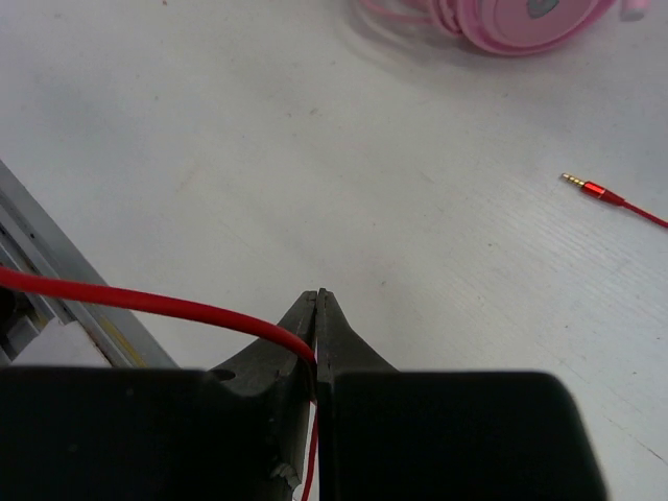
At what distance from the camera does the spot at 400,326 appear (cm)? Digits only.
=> 25.9
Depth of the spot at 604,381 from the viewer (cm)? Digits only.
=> 22.9
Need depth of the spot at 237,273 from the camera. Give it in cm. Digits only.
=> 29.1
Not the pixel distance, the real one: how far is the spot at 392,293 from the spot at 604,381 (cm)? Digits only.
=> 12.9
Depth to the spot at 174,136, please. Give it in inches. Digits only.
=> 13.2
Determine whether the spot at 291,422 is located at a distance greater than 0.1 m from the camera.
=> No.
